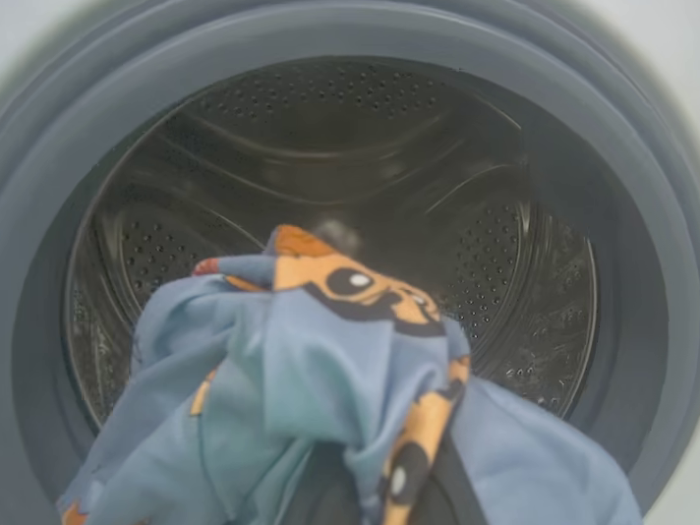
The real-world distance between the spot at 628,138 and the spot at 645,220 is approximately 4 centimeters.
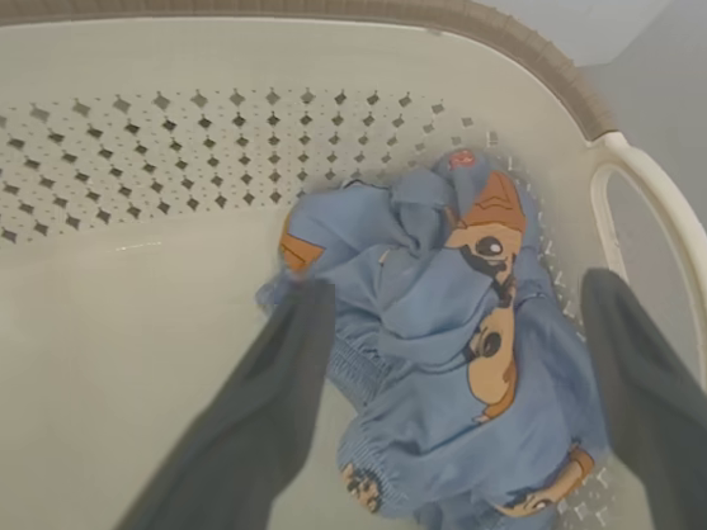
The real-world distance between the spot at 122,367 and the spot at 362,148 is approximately 15 centimeters.
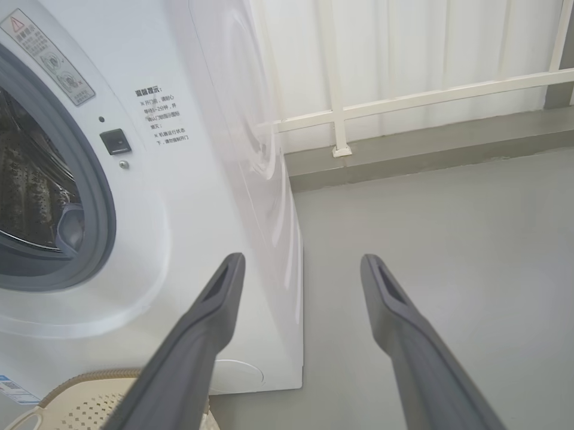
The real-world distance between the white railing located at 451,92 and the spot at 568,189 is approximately 52 centimeters.
